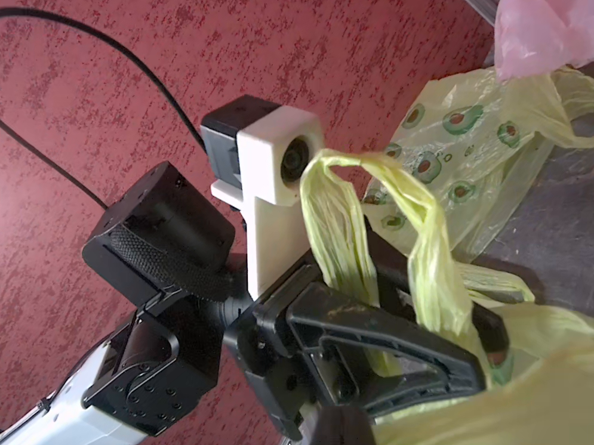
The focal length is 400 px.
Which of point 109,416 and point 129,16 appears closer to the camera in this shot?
point 109,416

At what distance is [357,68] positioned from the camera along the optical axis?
27.30 inches

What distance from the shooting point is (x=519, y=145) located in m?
0.50

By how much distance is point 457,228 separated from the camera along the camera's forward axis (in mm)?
561

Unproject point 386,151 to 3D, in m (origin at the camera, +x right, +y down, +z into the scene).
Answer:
(0.168, -0.124, 0.724)

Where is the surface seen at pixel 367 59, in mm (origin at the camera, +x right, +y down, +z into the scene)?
(128, -271, 695)

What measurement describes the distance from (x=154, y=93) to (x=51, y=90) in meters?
0.13

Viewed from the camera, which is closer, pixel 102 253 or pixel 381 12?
pixel 102 253

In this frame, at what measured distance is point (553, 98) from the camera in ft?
1.44

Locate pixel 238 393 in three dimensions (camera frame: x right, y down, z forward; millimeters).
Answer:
(-102, 289, 758)

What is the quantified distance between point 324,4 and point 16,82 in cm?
46.4

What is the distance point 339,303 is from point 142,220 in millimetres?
123

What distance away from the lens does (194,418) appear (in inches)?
29.36

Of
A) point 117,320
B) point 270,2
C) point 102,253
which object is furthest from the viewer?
point 117,320

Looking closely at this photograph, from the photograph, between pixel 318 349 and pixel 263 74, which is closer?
pixel 318 349

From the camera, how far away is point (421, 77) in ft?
2.39

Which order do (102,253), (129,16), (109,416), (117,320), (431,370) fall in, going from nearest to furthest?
1. (431,370)
2. (102,253)
3. (109,416)
4. (129,16)
5. (117,320)

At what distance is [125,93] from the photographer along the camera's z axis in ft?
2.01

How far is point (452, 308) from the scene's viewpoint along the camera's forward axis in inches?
6.22

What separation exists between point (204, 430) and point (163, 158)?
1.500 feet

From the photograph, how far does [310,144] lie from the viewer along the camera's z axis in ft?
0.58

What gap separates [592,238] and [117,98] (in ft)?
2.10

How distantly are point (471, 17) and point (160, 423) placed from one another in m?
0.79
